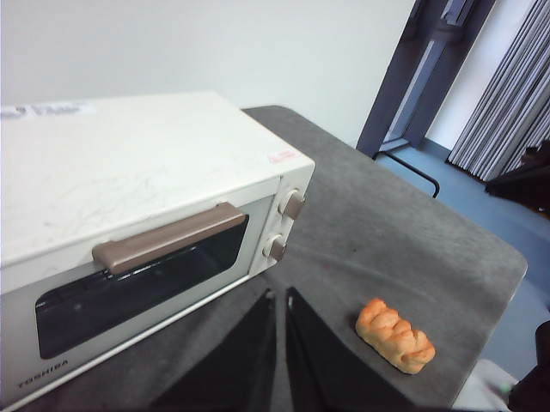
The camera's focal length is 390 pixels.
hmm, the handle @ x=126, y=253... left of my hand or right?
left
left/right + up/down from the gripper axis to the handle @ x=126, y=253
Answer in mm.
117 millimetres left, 65 millimetres down
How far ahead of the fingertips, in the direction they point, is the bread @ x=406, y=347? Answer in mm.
roughly 304 millimetres
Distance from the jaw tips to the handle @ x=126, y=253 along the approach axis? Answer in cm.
roughly 15.8 centimetres
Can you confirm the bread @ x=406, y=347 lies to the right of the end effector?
yes
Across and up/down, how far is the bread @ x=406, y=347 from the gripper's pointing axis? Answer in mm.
159 millimetres right, 276 millimetres down
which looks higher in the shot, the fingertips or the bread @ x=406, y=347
the fingertips
